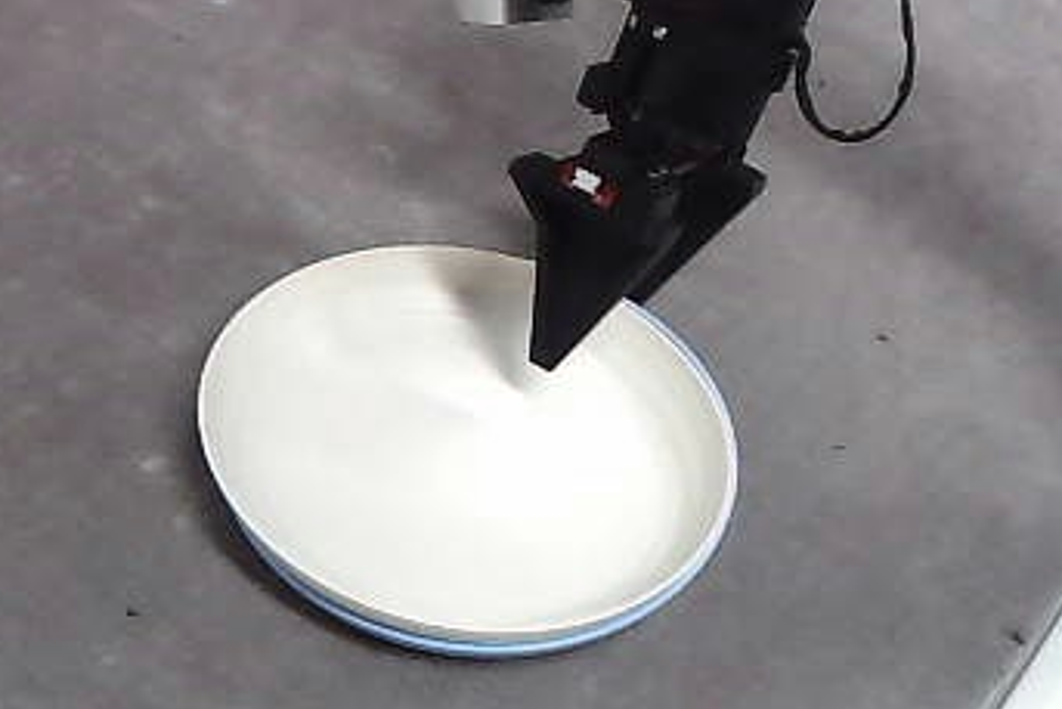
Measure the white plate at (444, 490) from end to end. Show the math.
Physical size ≈ 19.8 cm
Edges: (205, 450), (735, 450)
Size in pixels = 735 − 205 = 530 px
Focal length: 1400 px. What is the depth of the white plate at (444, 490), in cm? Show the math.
Distance from the camera = focal length × physical size / size in pixels = 1400 × 19.8 / 530 = 52.3 cm
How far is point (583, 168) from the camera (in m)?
0.510
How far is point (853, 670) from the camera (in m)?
0.522
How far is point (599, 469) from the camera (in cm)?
54.9
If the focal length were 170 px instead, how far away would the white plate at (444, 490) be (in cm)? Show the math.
Distance from the camera = focal length × physical size / size in pixels = 170 × 19.8 / 530 = 6.4 cm
